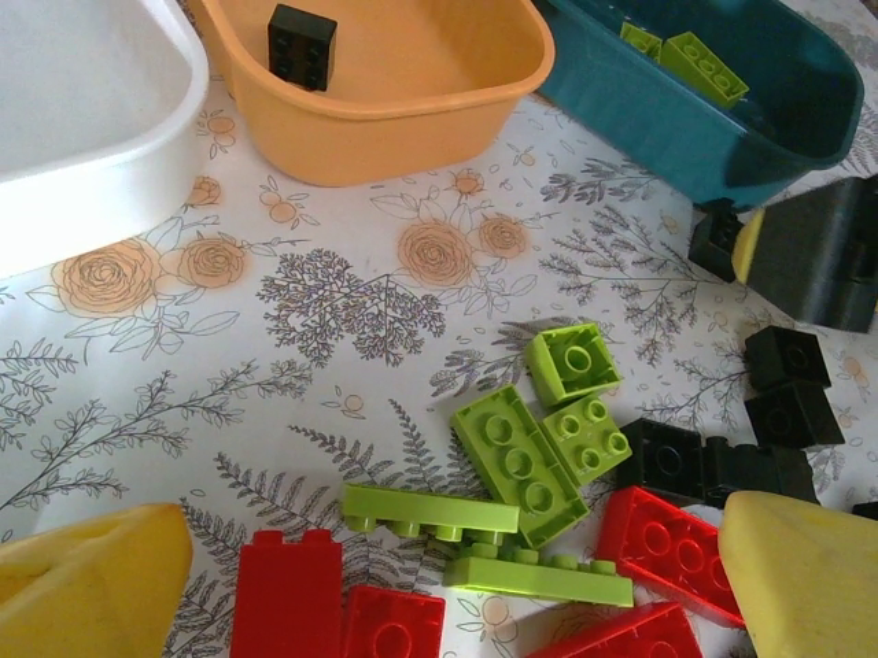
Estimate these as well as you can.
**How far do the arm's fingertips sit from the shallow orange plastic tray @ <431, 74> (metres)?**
0.304

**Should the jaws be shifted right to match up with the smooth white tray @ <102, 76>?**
nope

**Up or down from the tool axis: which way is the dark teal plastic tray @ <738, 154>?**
up

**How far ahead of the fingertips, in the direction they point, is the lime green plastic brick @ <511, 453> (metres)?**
0.111

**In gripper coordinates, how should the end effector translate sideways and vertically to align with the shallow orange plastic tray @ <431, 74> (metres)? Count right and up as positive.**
-0.011, 0.070

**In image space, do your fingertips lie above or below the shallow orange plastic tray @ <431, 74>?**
below

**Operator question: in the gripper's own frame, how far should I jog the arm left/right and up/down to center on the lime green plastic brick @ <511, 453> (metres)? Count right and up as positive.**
0.026, -0.073

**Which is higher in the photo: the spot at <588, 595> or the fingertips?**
the fingertips

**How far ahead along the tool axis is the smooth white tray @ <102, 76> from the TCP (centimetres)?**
21.9

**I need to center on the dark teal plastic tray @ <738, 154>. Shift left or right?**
right

